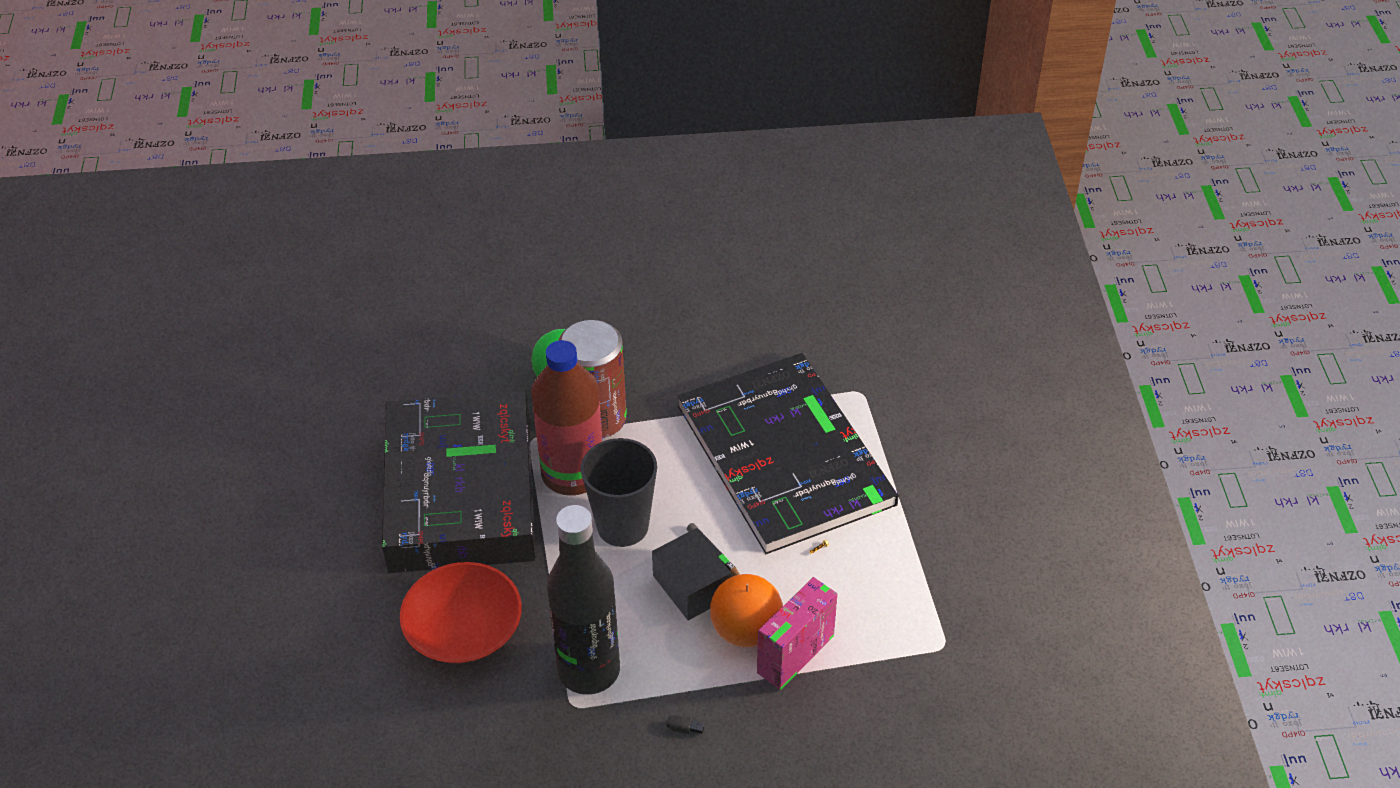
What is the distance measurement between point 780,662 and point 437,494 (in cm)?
39.4

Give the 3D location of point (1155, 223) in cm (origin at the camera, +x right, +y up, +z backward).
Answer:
(87.7, 32.8, -339.3)

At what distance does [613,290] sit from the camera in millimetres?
2024

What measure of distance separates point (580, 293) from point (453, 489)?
34.5 centimetres

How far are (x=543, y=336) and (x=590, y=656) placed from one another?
16.47 inches

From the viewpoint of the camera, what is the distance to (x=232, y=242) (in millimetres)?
2083

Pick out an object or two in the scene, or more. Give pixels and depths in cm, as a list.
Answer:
- cup [620,477]: 178.1 cm
- bottle [582,608]: 155.8 cm

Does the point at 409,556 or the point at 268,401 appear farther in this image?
the point at 268,401

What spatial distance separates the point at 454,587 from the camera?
5.683 feet

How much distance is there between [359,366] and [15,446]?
370 mm

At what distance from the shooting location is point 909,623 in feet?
5.62

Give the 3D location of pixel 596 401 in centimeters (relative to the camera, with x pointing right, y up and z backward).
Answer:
(-10.3, -0.7, -174.8)

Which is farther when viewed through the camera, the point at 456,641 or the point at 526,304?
the point at 526,304

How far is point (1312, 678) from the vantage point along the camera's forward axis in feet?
8.88

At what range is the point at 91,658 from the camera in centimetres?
169.4

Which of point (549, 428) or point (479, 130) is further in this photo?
point (479, 130)

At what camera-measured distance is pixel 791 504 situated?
1789mm

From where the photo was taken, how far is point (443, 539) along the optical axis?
1730 millimetres
